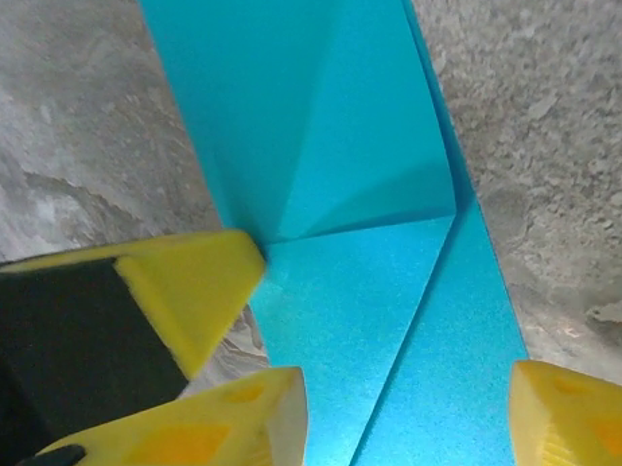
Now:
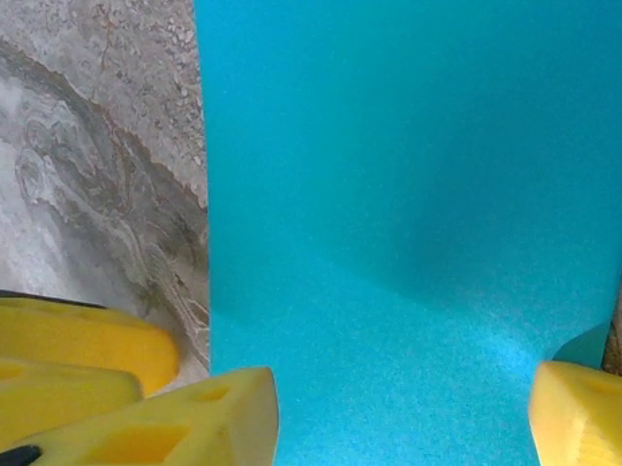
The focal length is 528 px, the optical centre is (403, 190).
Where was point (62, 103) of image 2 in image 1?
[69, 196]
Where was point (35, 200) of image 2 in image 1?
hidden
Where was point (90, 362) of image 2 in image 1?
hidden
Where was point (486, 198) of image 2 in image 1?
[199, 131]
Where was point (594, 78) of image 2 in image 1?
[198, 51]
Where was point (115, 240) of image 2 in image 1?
hidden
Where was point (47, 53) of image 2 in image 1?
[53, 168]
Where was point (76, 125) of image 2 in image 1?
[78, 207]
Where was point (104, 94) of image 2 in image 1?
[81, 178]
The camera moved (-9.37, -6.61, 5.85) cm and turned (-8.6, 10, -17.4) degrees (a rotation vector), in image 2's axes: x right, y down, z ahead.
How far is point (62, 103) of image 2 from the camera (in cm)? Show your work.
Same point in image 1: (69, 196)
Lens distortion: small
With the camera's turn undone = (69, 196) rotated by (8.6, -10, 17.4) degrees = (-58, -21)
Disparity in y = -21 − 103 = -124 px
Pixels from centre = -21 − 190 = -211 px
Depth = (focal length × move down − pixels from centre × move ahead) ÷ disparity = (528 × (-6.61) − (-211) × 5.85) ÷ (-124) = (-3490.08 − (-1234.35)) ÷ (-124) = -2255.73 ÷ (-124) = 18.2 cm
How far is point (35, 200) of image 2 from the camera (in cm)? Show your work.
Same point in image 1: hidden, so can't triangulate
Estimated depth ≈ 21.8 cm
